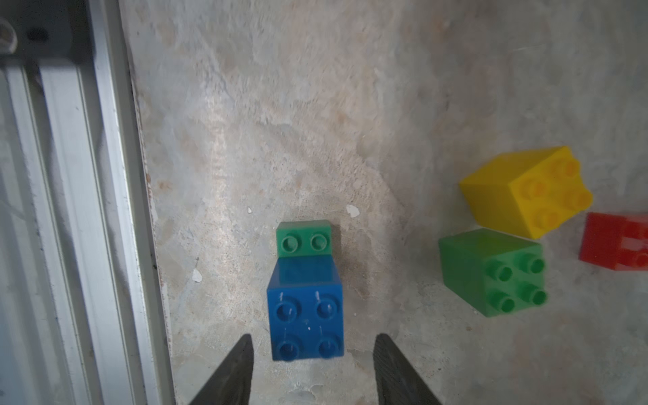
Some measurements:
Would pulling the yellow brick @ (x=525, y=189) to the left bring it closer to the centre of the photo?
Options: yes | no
yes
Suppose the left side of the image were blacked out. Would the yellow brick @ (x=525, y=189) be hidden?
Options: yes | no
no
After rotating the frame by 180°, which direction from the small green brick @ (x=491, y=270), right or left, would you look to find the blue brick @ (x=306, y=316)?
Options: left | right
right
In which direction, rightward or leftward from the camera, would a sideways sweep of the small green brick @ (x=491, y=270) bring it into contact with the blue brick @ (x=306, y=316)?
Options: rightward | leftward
leftward
